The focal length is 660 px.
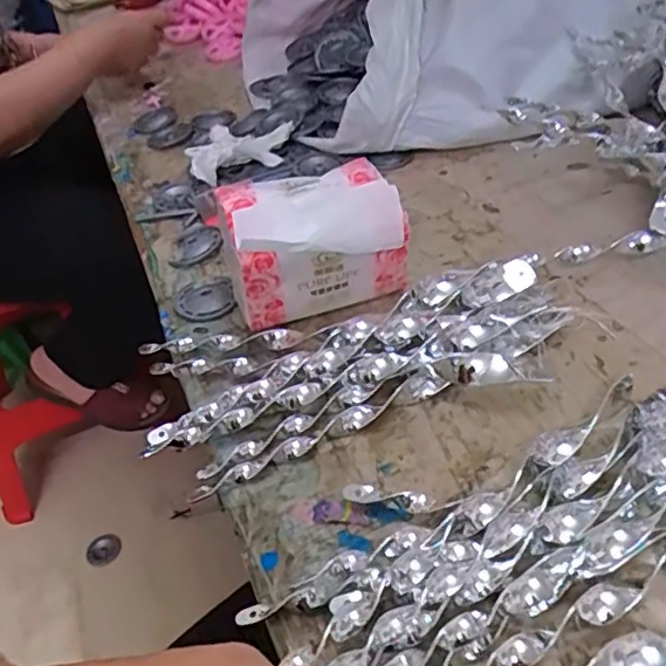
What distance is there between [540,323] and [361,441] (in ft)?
0.530

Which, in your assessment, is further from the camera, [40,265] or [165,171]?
[40,265]

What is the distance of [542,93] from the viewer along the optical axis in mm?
725

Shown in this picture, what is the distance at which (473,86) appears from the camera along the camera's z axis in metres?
0.720

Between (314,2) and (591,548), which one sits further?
(314,2)

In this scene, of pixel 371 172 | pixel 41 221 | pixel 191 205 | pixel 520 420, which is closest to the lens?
pixel 520 420

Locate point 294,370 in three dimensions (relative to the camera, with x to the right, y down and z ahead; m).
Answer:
(-0.027, 0.026, 0.462)

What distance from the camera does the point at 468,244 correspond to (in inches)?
23.90

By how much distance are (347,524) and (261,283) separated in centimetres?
19.3

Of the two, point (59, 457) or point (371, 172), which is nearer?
point (371, 172)

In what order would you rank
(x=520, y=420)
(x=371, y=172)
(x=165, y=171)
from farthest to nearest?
(x=165, y=171) > (x=371, y=172) > (x=520, y=420)

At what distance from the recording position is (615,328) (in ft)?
1.622

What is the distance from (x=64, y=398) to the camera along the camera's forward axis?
1149 mm

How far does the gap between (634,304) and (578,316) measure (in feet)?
0.157

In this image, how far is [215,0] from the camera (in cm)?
131.5

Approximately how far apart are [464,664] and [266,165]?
581 millimetres

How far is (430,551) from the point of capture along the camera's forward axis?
351 millimetres

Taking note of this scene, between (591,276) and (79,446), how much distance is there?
1.217 meters

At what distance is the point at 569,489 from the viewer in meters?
0.366

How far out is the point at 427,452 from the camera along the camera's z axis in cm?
42.9

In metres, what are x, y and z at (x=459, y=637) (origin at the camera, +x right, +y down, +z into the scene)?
(0.061, 0.146, 0.318)

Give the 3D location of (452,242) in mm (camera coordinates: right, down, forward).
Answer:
(109, -83, 608)

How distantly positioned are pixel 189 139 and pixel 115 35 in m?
0.225
